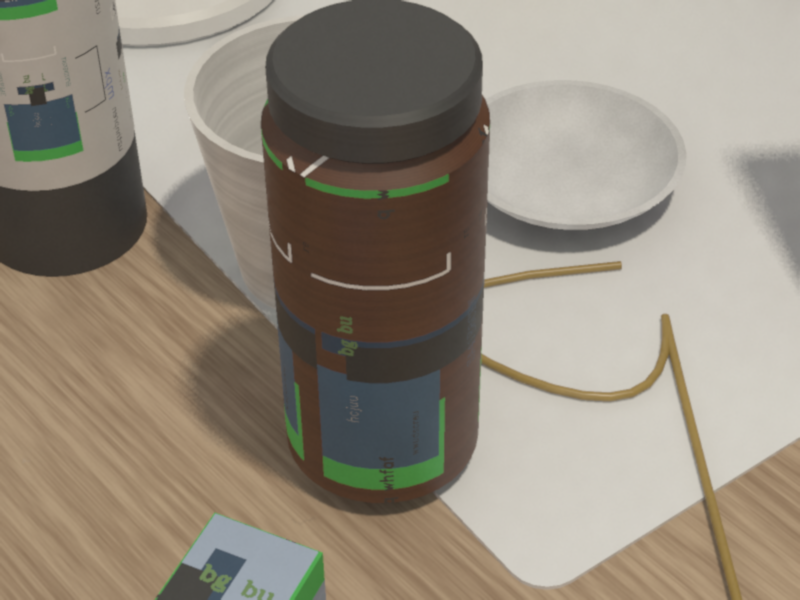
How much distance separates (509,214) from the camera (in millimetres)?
574

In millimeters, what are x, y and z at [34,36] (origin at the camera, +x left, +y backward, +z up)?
(115, -505, 83)

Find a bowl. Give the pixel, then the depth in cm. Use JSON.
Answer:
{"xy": [579, 154], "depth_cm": 61.3}

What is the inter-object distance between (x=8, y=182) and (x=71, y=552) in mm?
135

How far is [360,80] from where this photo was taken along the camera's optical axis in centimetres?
40.4

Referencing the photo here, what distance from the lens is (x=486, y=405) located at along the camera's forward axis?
0.525m

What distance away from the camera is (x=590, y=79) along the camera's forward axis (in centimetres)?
65.5

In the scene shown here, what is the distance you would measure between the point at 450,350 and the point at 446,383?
0.013 metres

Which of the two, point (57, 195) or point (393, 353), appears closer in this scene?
point (393, 353)

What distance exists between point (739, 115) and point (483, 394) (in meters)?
0.184

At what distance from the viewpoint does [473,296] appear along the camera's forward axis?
0.451m

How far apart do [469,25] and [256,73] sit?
0.510 ft

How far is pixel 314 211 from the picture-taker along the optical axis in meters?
0.414

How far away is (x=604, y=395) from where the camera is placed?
1.720 ft

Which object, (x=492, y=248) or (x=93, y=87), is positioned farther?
(x=492, y=248)

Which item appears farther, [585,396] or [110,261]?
[110,261]

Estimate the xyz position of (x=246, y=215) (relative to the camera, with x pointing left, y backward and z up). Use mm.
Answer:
(50, -523, 27)

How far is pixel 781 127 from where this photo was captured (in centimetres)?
63.1
